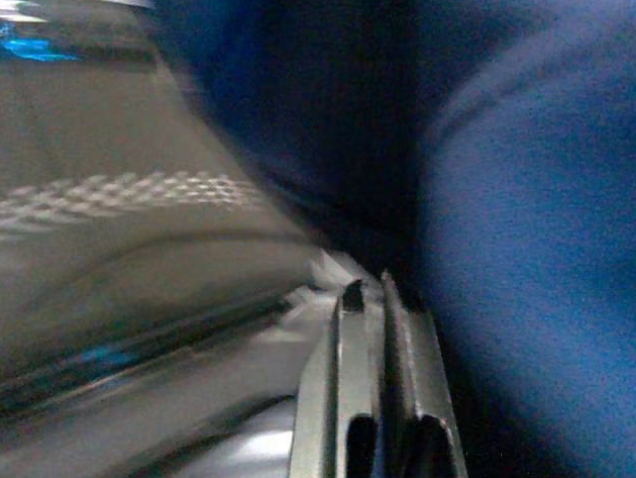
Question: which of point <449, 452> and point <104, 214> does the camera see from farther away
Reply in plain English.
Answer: Of point <449, 452> and point <104, 214>, the one farther from the camera is point <104, 214>.

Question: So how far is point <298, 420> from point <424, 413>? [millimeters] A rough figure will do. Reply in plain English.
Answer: From point <298, 420> to point <424, 413> it is 21 mm.

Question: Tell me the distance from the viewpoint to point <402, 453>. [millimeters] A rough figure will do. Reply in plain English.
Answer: In camera coordinates, point <402, 453> has a depth of 66 mm.

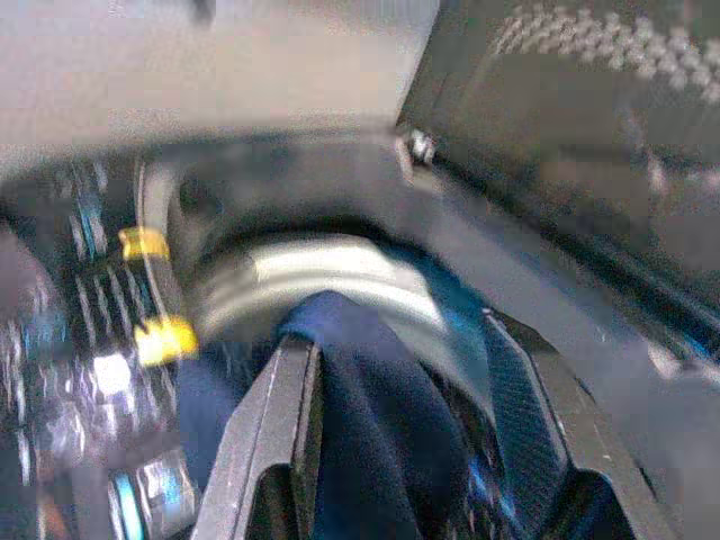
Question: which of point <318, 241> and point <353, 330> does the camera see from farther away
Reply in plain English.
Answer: Of point <318, 241> and point <353, 330>, the one farther from the camera is point <318, 241>.

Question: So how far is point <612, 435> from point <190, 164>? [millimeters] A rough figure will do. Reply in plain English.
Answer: From point <612, 435> to point <190, 164> it is 373 mm.

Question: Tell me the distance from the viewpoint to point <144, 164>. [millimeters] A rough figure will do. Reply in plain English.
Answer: In camera coordinates, point <144, 164> has a depth of 358 mm.

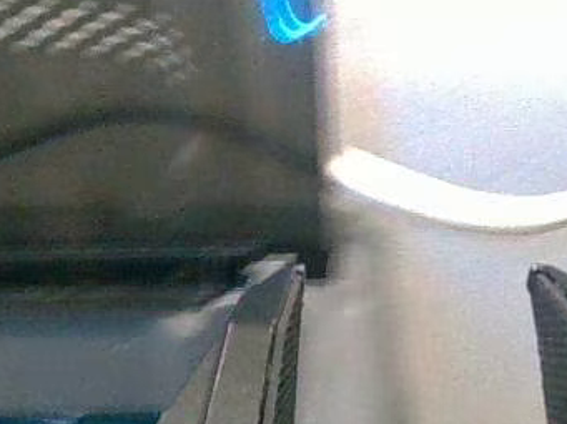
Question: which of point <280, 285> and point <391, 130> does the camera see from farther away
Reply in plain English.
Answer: Of point <280, 285> and point <391, 130>, the one farther from the camera is point <391, 130>.

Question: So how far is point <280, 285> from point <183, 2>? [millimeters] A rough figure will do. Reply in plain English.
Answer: From point <280, 285> to point <183, 2> it is 277 mm.

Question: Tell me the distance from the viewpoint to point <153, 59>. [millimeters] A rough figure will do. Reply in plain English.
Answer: In camera coordinates, point <153, 59> has a depth of 356 mm.

